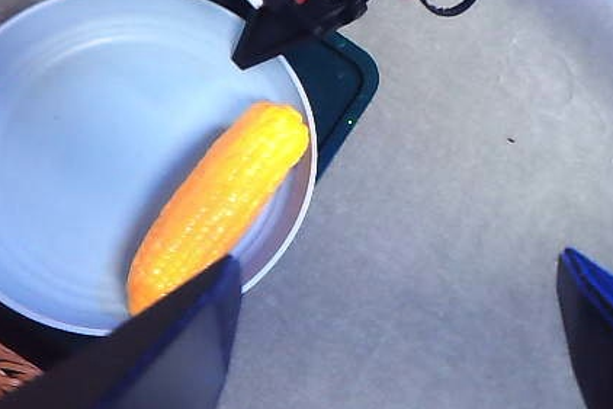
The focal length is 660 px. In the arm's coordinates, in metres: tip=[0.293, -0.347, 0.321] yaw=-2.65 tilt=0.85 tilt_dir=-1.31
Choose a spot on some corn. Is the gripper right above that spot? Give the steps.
Corn: at (243, 168)
Spot straight below the gripper: (279, 386)
Error right in the picture ~ -0.034 m
Error up in the picture ~ 0.110 m
Picture right, in the arm's axes = (cos(yaw), sin(yaw)) = (cos(-2.65), sin(-2.65)) = (-0.882, -0.472)
Picture up, in the arm's axes = (-sin(yaw), cos(yaw)) = (0.472, -0.882)
Move = error right * picture right + error up * picture up = -0.034 * (-0.882, -0.472) + 0.110 * (0.472, -0.882) = (0.082, -0.081) m
New position = tip + move = (0.293, -0.347) + (0.082, -0.081) = (0.375, -0.428) m
Length of the move = sqrt(0.082**2 + (-0.081)**2) = 0.115 m
Lined up (within 0.02 m)? 0.115 >= 0.02, so no
